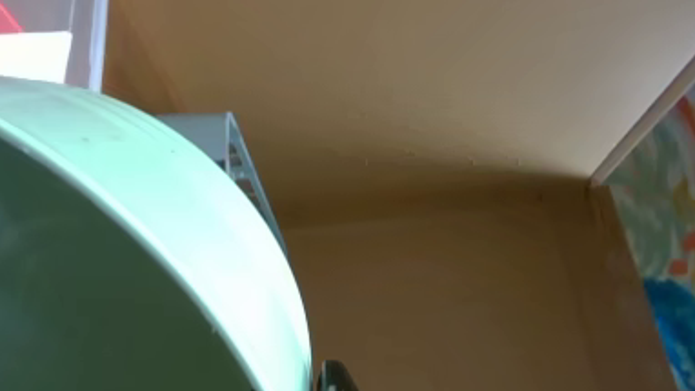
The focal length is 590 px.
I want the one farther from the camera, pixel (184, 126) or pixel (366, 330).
It would be pixel (366, 330).

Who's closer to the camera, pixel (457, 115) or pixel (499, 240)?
Pixel (457, 115) is closer to the camera.

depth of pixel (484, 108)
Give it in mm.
About 925 mm from the camera.

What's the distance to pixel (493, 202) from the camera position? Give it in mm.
I'd say 1163 mm.

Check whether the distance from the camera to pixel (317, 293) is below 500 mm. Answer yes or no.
No.

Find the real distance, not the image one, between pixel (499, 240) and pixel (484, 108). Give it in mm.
~307 mm

